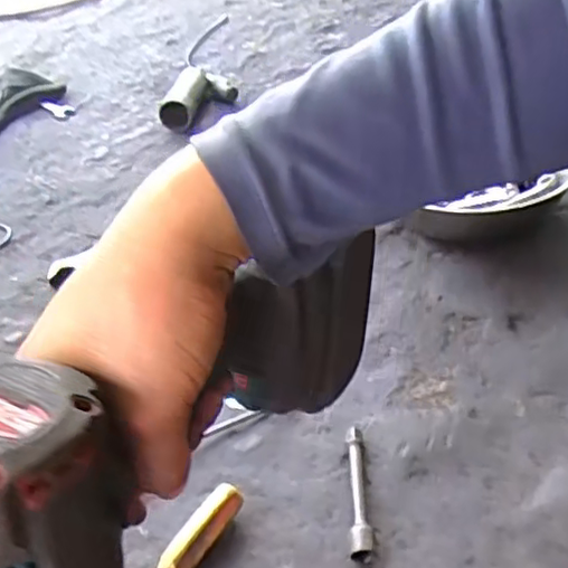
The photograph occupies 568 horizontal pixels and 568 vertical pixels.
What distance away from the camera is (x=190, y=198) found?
248 millimetres

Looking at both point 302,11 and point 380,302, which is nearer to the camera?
point 380,302

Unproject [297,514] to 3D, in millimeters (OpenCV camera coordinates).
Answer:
(12, 204, 627)

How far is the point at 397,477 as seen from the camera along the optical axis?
2.121 ft

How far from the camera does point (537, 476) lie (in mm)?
641

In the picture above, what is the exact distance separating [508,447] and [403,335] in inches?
6.69

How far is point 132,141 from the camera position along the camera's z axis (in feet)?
3.699

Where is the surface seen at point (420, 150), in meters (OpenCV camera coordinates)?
(0.048, -0.047, 0.260)

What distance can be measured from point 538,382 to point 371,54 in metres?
0.533

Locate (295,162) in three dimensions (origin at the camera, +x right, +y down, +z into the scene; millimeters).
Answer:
(4, -42, 251)

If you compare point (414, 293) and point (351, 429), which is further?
point (414, 293)

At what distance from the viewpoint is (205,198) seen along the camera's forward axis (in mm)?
248

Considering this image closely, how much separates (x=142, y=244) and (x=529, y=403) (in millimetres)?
552

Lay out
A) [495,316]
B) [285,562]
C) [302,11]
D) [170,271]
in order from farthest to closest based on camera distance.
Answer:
[302,11] → [495,316] → [285,562] → [170,271]

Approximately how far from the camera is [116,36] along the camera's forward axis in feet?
4.751

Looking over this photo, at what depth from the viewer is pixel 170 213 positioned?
9.73 inches

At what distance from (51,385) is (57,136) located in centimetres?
102.3

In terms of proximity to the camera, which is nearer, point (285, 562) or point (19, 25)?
point (285, 562)

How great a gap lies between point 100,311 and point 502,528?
48.0 centimetres

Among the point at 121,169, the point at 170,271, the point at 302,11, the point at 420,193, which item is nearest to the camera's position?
the point at 170,271

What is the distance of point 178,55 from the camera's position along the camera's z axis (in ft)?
4.442

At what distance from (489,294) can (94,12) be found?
114.2 cm

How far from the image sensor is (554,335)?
75.4 cm
